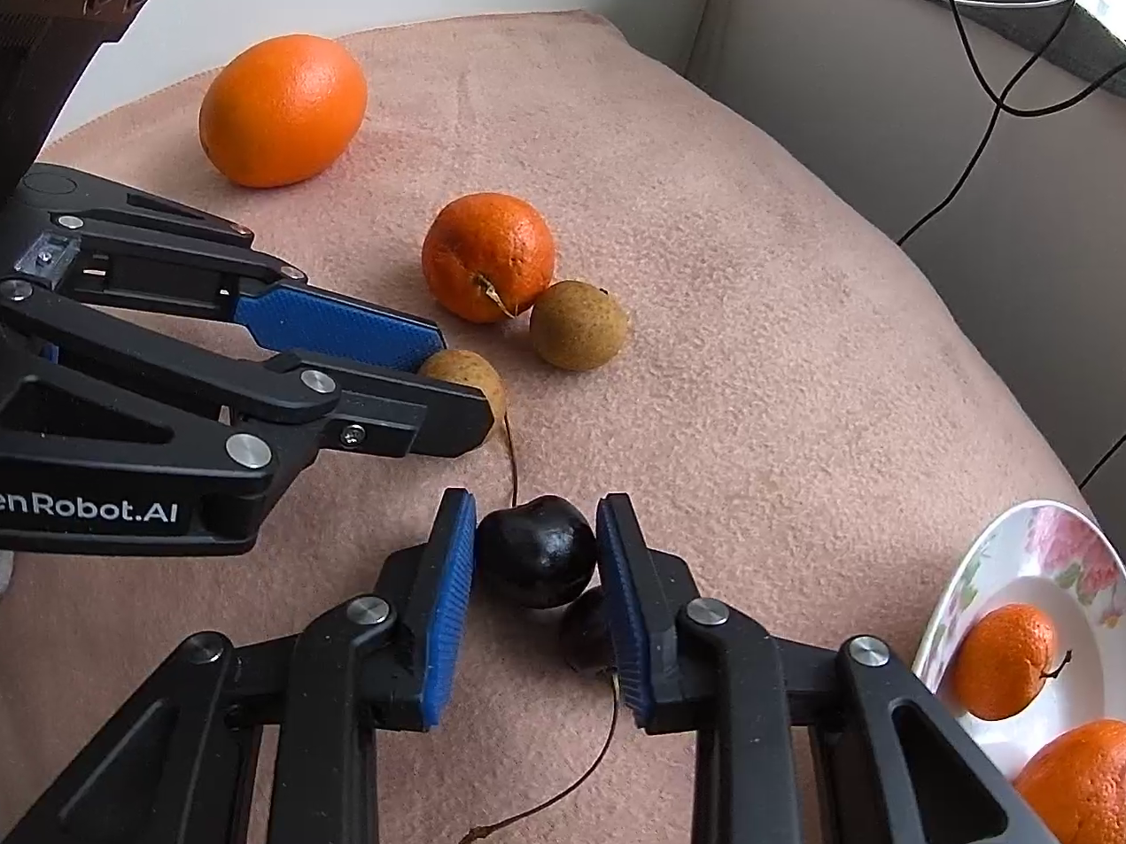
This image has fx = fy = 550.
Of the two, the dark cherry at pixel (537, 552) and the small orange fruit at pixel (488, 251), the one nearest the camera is the dark cherry.
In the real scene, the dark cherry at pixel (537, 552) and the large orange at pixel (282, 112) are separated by 6.9 inches, point to point.
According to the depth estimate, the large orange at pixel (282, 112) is 6.7 inches from the camera.
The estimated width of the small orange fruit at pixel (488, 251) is 1.6 inches.
